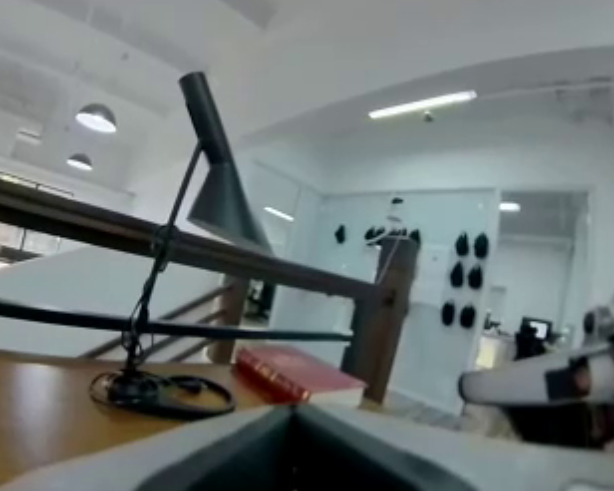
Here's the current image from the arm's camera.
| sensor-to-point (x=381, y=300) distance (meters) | 1.4 |
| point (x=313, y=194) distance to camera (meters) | 4.7 |
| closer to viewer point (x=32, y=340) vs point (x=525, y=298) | point (x=32, y=340) |
